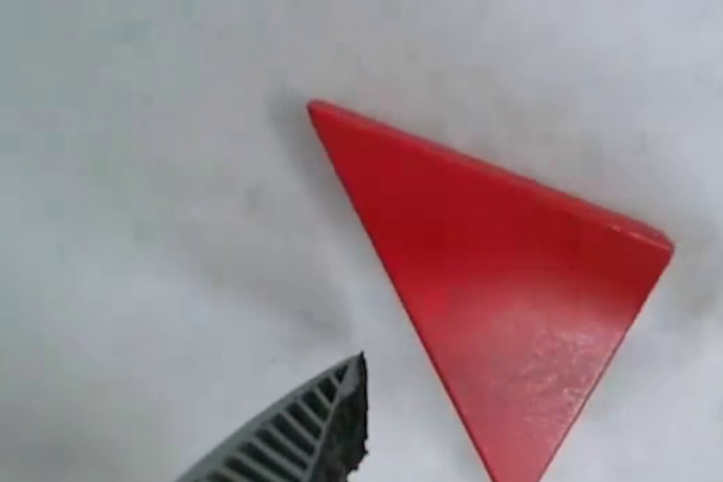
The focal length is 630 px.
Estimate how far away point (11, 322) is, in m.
0.125
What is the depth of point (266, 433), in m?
0.098
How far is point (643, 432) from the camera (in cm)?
13.6
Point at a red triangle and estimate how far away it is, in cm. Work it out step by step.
Position in the image: (523, 282)
Edge pixels: (408, 311), (608, 211)
Apparent size = √((608 − 408)² + (311 − 211)²) = 224 px
True size ≈ 4.0 cm
Distance = focal length × true size / apparent size = 630 × 4.0 / 224 = 11.2 cm
